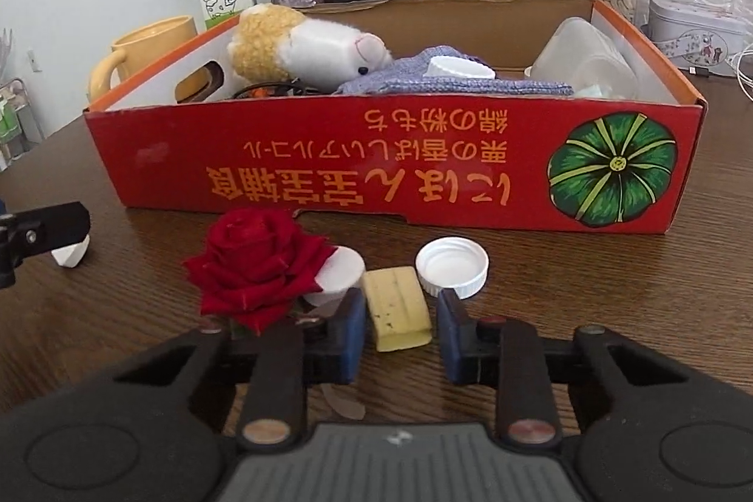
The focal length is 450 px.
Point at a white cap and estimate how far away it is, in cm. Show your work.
Position in the image: (452, 267)
Endpoints: (414, 263), (487, 271)
Apparent size = sqrt((487 - 414)^2 + (271 - 263)^2) = 73 px
Physical size: about 3.0 cm
Depth = focal length * physical size / apparent size = 450 * 3.0 / 73 = 18.5 cm
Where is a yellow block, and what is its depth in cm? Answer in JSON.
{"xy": [397, 300], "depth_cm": 15.2}
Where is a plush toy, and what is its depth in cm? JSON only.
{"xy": [303, 49], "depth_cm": 28.9}
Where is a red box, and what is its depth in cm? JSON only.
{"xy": [400, 172], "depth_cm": 20.1}
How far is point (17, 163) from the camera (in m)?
0.36
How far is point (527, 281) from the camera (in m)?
0.18
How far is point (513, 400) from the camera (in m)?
0.06
